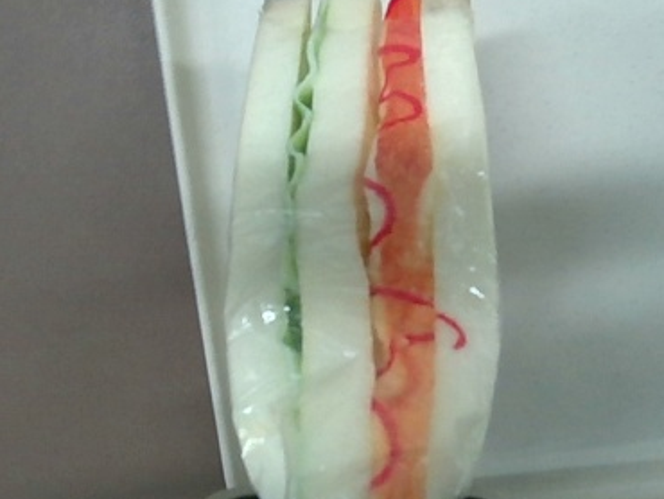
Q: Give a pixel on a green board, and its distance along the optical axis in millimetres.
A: No green board in view.
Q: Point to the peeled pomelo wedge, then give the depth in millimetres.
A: No peeled pomelo wedge in view.
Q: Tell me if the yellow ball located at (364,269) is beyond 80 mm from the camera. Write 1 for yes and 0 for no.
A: No yellow ball in this image.
Q: How far back from the lens is the wedge located at (363,334)?
A: About 114 mm.
